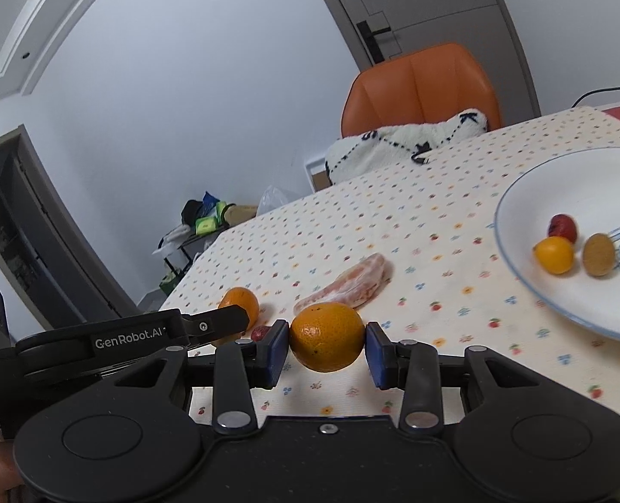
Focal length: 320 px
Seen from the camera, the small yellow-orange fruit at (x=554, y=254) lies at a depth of 15 centimetres.
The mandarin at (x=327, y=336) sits 12 centimetres from the camera.
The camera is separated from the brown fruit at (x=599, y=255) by 13 centimetres.
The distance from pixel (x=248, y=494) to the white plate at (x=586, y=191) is 29 centimetres.
